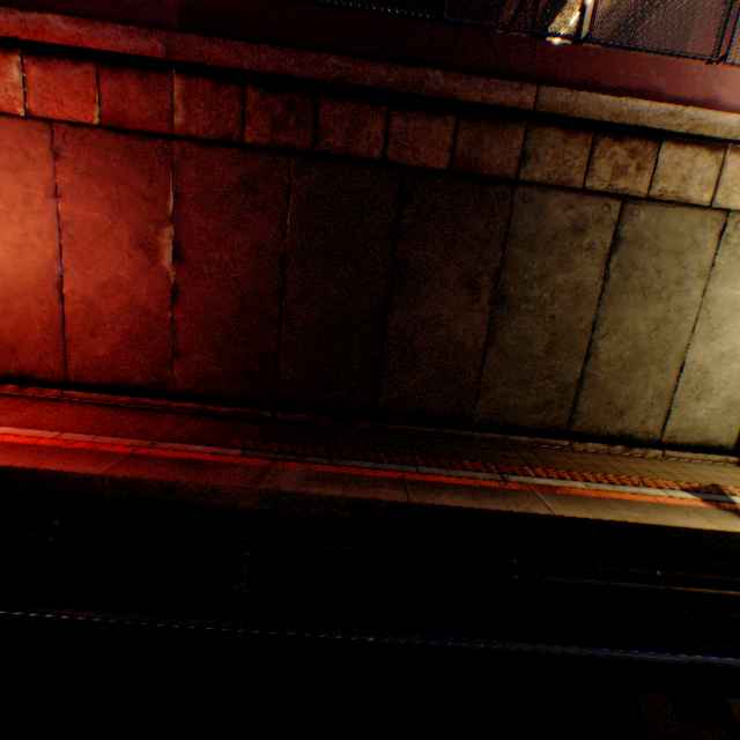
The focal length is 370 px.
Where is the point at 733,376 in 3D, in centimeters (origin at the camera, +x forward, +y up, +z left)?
(751, -13, -738)

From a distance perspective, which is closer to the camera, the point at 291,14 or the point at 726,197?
the point at 291,14

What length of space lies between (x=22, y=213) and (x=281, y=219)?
4.57 m

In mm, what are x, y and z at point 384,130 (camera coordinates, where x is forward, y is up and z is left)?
(6379, 4136, -249)

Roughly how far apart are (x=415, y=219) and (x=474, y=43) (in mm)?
3015

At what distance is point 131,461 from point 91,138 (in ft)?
18.3

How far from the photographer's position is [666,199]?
673 cm

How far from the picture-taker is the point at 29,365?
281 inches

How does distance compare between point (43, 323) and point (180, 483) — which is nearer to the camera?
point (180, 483)

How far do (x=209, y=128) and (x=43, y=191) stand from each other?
3171 millimetres

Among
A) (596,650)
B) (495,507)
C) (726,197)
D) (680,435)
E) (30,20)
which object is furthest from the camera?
(680,435)

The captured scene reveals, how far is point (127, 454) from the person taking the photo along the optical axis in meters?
5.32

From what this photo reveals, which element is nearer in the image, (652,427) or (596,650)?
(596,650)

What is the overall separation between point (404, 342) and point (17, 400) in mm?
7262

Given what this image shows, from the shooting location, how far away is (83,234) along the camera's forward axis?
668 centimetres

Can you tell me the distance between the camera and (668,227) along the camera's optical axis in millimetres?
6855

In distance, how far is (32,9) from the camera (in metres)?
6.07

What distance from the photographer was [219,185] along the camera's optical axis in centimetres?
654

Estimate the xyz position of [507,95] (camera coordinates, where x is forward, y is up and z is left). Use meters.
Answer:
(6.16, 4.57, -2.28)

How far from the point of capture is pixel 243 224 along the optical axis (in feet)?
22.0

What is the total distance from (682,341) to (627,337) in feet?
3.76

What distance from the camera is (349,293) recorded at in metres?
7.00

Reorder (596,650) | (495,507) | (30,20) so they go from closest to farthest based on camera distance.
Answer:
(596,650) < (495,507) < (30,20)
